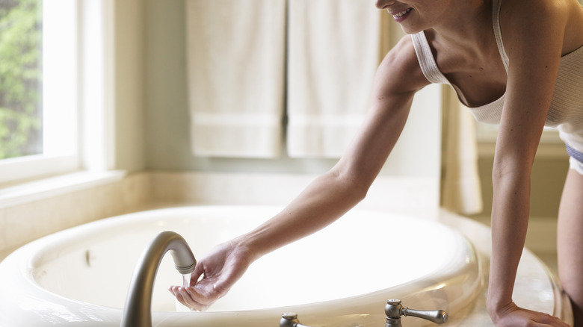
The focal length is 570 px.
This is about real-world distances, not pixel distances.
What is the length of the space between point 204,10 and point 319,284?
1.26 meters

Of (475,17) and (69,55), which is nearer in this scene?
(475,17)

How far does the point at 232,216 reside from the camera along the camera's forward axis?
2053 mm

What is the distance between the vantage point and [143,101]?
2539 millimetres

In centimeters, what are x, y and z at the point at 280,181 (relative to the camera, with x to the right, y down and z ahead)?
(-5, 8, 244)

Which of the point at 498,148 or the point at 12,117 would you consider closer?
the point at 498,148

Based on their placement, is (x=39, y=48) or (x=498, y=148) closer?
(x=498, y=148)

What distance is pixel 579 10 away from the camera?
39.6 inches

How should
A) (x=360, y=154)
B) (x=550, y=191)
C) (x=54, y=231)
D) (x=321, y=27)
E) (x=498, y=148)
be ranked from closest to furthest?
(x=498, y=148) → (x=360, y=154) → (x=54, y=231) → (x=321, y=27) → (x=550, y=191)

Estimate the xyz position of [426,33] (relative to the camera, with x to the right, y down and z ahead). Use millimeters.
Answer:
(264, -254, 1107)

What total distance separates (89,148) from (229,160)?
61cm

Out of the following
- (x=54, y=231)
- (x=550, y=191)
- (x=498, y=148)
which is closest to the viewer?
(x=498, y=148)

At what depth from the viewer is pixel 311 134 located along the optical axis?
2.36 m

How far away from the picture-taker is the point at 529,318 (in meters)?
0.90

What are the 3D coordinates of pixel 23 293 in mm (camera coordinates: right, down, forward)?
(-476, 232, 1006)

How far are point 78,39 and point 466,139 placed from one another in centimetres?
179

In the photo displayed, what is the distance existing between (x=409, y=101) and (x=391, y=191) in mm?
1167

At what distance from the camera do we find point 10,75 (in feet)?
6.10

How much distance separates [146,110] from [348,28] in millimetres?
977

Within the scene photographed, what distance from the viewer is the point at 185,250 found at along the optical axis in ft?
3.07

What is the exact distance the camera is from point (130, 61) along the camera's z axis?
2387 millimetres

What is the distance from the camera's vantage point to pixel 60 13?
2092mm

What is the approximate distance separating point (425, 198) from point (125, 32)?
142 cm
